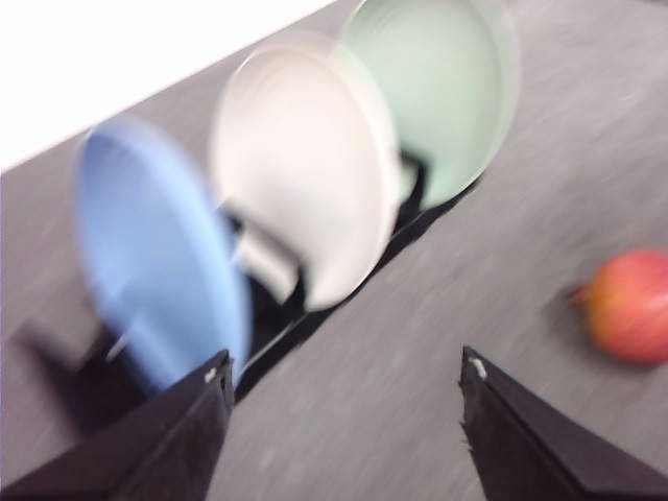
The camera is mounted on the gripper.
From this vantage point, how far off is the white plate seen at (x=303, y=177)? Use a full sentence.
From the viewpoint of this photo, the white plate seen at (x=303, y=177) is 0.400 m away.
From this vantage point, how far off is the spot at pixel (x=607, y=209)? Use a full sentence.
From the viewpoint of this photo, the spot at pixel (x=607, y=209) is 0.472 m away.
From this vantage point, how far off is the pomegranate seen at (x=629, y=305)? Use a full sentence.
From the viewpoint of this photo, the pomegranate seen at (x=629, y=305) is 0.326 m away.
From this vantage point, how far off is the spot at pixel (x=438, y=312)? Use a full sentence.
From the viewpoint of this photo, the spot at pixel (x=438, y=312) is 0.410 m away.
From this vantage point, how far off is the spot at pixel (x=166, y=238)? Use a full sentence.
From the viewpoint of this photo, the spot at pixel (x=166, y=238) is 0.350 m away.
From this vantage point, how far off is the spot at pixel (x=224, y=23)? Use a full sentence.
From the viewpoint of this photo, the spot at pixel (x=224, y=23) is 0.722 m away.
